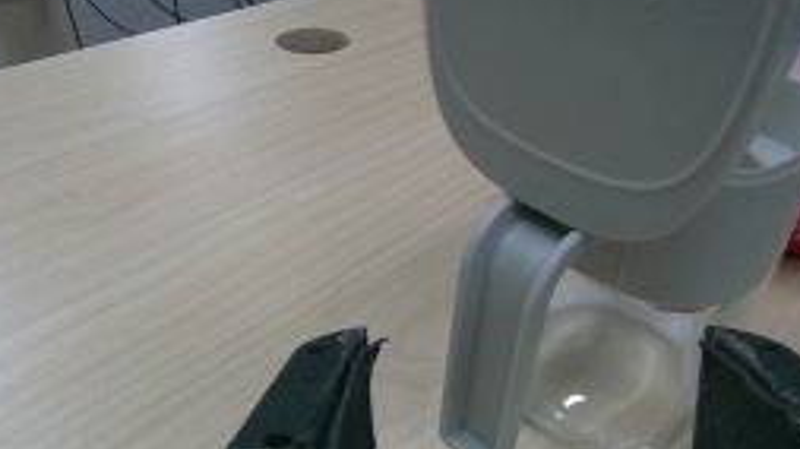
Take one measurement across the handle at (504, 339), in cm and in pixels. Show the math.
Physical span: about 2.1 cm
Endpoints: (452, 322), (536, 350)
Span in the image = sqrt((536 - 452)^2 + (350 - 322)^2) = 89 px
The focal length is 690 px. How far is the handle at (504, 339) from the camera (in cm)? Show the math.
Distance from the camera = focal length * physical span / span in the image = 690 * 2.1 / 89 = 16.3 cm
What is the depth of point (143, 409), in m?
0.220
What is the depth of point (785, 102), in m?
0.188
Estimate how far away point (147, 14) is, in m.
1.591
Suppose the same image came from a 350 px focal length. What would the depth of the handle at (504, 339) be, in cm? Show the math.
Distance from the camera = focal length * physical span / span in the image = 350 * 2.1 / 89 = 8.3 cm
